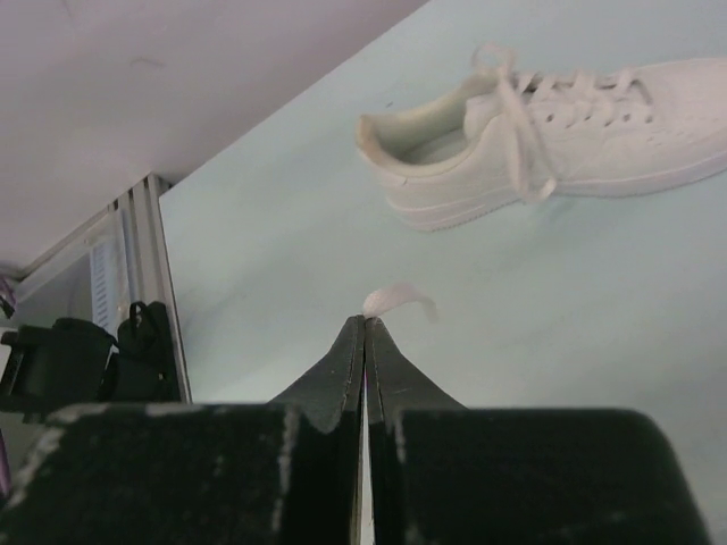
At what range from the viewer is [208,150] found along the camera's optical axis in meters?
0.622

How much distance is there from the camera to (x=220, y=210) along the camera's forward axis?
53.8 cm

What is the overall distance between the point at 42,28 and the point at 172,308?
0.310 m

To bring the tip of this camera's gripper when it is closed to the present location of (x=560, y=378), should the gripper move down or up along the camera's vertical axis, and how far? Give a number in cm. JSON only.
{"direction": "down", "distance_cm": 5.7}

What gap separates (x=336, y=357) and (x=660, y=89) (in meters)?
0.308

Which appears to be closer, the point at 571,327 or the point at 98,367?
the point at 571,327

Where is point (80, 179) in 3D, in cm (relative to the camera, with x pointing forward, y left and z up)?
(59.5, 39.1, 12.9)

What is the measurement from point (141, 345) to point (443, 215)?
0.362 m

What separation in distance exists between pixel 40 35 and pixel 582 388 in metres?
0.594

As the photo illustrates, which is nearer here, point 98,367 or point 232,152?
point 98,367

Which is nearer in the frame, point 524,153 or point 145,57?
point 524,153

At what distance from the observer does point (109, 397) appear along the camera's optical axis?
1.324ft

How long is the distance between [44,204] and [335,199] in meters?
0.438

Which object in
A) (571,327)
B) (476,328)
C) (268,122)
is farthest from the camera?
(268,122)

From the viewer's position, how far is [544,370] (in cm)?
32.3

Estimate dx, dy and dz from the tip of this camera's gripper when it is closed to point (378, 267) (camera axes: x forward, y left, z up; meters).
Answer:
(0.264, -0.011, 0.024)

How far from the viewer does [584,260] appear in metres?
0.337

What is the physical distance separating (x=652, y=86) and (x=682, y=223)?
3.87 inches

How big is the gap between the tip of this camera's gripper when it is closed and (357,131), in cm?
22.4

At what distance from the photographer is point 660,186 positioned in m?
0.324

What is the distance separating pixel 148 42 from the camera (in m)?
0.481

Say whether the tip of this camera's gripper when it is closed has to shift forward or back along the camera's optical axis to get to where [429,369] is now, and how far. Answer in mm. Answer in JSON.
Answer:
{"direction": "forward", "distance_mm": 210}

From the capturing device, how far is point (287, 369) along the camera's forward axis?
418 mm

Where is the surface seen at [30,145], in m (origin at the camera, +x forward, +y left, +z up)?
(0.533, 0.411, 0.157)

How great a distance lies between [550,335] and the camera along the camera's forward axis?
32.9cm

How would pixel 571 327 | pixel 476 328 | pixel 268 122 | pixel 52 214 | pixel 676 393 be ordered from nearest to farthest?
pixel 676 393 → pixel 571 327 → pixel 476 328 → pixel 268 122 → pixel 52 214

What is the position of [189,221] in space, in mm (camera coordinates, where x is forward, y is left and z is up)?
(557, 226, 67)
